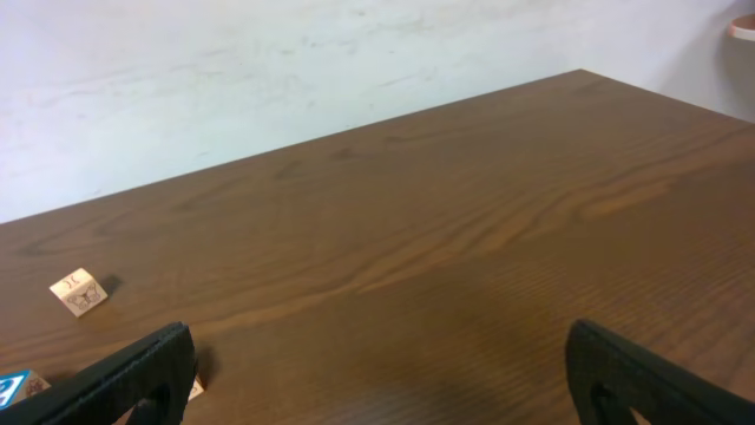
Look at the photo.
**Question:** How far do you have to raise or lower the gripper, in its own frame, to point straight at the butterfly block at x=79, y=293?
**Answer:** Down by 0.149 meters

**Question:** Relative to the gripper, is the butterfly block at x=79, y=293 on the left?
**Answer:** Yes

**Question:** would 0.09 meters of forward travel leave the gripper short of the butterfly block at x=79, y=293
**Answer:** Yes

